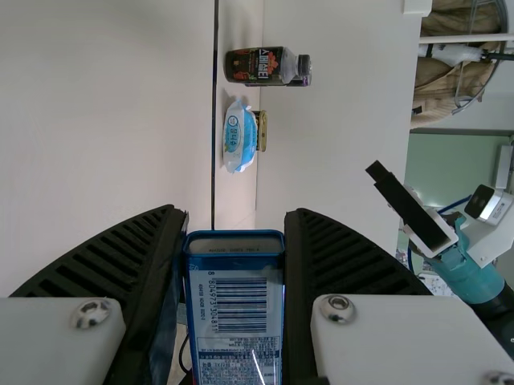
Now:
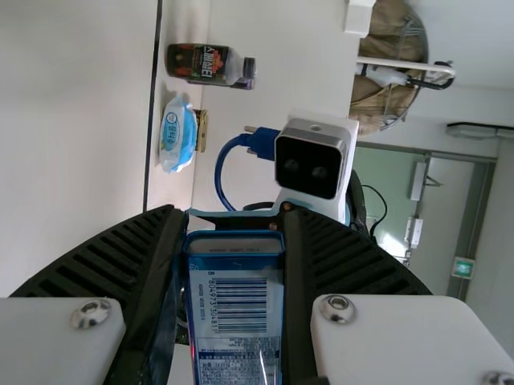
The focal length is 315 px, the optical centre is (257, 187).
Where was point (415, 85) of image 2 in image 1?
[493, 59]
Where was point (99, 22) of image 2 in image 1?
[165, 41]
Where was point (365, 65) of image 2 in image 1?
[430, 45]
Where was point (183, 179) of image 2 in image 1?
[246, 178]
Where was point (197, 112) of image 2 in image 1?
[257, 113]
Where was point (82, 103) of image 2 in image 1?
[155, 115]
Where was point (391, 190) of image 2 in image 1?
[470, 179]
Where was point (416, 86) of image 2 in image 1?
[494, 60]
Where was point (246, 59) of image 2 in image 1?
[300, 57]
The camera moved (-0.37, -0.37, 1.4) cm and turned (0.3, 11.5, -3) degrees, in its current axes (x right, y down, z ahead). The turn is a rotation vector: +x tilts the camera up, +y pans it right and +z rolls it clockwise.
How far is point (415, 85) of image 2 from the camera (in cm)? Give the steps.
Match in image 1: (493, 59)
Lens distortion: small
Corrected for the turn = (493, 59) rotated by (-0.3, -11.5, 3) degrees = (411, 85)
Parallax in x = 411 - 415 = -4 px, too small to triangulate
Depth by eye: about 107.2 cm
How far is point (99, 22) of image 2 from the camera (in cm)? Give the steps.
Match in image 1: (165, 41)
Lens distortion: small
Corrected for the turn = (165, 41) rotated by (-0.3, -11.5, 3) degrees = (100, 24)
Parallax in y = 24 - 22 = 2 px, too small to triangulate
Depth by eye: about 38.2 cm
